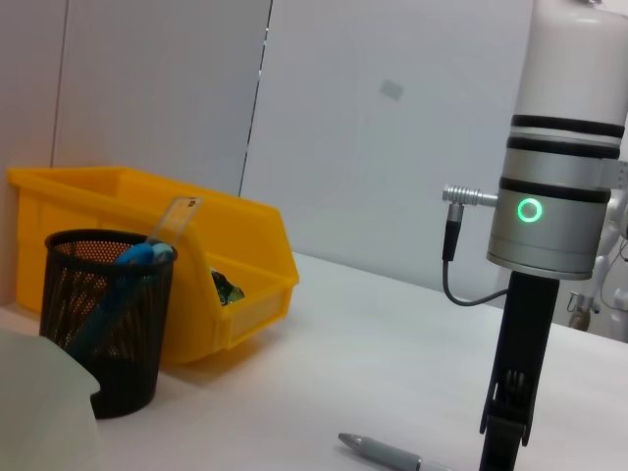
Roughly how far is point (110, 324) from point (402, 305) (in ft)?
1.479

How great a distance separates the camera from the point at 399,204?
2.861 ft

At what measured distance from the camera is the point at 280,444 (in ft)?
1.304

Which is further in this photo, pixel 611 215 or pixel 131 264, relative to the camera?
pixel 611 215

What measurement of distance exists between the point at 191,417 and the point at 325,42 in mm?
613

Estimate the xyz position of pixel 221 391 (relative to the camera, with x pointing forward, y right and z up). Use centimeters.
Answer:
(45.3, -6.5, -11.6)

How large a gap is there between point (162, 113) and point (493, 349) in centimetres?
45.3

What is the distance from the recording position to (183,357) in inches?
18.13

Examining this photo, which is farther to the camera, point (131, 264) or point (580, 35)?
point (131, 264)

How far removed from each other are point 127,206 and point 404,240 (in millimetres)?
512

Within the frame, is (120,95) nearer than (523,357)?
No

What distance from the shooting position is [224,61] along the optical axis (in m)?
0.782

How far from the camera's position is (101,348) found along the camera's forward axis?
1.250 feet

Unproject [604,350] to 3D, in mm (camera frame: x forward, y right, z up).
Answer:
(734, 361, -138)

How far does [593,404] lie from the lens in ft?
1.863

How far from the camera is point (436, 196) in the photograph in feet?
2.813

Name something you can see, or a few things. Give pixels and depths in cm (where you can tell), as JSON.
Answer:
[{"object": "trash can", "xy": [227, 266], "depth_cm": 57.7}, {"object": "clear ruler", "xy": [178, 217]}, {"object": "pen holder", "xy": [103, 325], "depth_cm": 37.7}]

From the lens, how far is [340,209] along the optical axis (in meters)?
0.896
